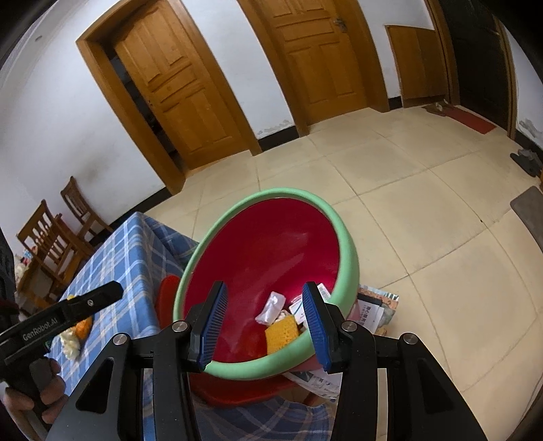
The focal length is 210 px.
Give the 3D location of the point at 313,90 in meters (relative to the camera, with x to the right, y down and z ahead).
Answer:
(0.429, -1.305, 1.578)

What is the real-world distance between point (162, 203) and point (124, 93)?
1.210 m

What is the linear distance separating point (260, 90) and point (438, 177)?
139.0 cm

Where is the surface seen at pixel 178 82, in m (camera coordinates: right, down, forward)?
(-0.812, -1.375, 1.433)

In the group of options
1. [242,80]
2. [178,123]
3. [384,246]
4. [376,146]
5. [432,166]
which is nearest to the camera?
[384,246]

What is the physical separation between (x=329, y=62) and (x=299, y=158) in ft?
3.539

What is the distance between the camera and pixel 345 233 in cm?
19.7

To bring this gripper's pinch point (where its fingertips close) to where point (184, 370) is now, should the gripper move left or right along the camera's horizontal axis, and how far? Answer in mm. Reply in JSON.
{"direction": "left", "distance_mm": 29}

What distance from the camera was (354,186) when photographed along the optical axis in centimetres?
103.3

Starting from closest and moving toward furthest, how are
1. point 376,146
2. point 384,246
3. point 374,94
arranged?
point 384,246
point 376,146
point 374,94

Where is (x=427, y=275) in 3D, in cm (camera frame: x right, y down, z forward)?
(57.5, 15.4, 57.9)

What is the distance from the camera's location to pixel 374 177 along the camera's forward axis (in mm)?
1014

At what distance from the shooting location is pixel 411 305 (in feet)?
1.782

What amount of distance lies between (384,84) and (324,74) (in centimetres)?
56.5

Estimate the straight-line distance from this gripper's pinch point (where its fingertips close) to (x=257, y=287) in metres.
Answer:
0.291

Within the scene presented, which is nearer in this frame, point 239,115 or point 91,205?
point 239,115

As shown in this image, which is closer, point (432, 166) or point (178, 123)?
point (432, 166)

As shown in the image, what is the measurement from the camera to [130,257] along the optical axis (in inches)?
12.60

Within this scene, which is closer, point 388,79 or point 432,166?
point 432,166

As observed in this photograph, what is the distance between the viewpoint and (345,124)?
158.2cm

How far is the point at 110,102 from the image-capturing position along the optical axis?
1.164m

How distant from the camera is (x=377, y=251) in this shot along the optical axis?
739 mm

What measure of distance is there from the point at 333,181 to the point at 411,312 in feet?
2.697

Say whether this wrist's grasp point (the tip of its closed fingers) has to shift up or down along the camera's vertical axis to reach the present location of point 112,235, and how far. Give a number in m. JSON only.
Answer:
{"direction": "up", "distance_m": 0.027}

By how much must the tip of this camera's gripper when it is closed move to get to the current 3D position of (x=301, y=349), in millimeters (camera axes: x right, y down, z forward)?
(26, 56, 16)

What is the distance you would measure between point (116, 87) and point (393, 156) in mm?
2265

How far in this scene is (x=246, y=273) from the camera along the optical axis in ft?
1.259
